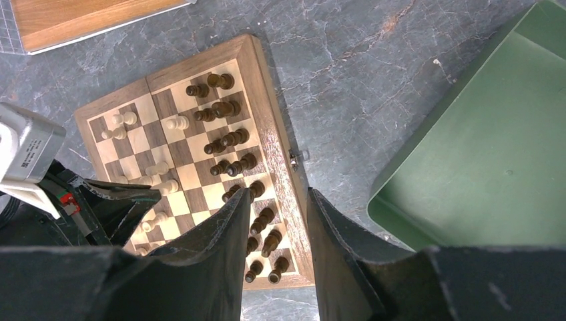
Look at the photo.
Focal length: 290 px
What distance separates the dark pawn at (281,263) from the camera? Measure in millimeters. 331
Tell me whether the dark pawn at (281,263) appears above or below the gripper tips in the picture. below
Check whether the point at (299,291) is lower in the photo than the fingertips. yes
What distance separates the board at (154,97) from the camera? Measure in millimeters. 347
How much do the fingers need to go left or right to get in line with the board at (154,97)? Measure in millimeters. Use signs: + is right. -151
